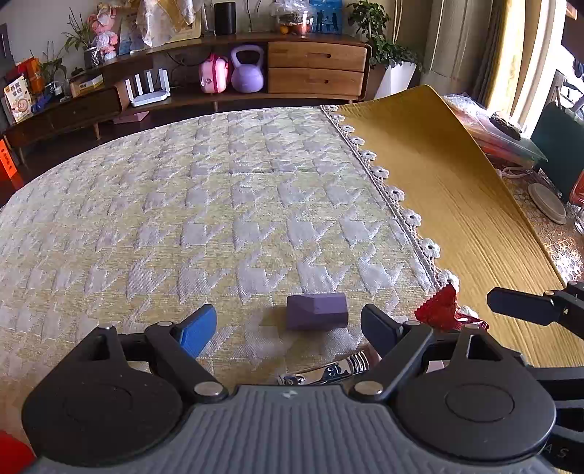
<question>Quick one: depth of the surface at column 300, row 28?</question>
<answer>1.089 metres.</answer>
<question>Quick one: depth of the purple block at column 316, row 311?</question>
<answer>0.157 metres.</answer>
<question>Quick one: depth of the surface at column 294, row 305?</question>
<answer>0.163 metres.</answer>
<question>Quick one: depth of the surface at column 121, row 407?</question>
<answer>0.045 metres.</answer>
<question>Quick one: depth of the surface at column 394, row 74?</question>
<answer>1.155 metres.</answer>
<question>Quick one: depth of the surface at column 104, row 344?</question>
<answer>0.076 metres.</answer>
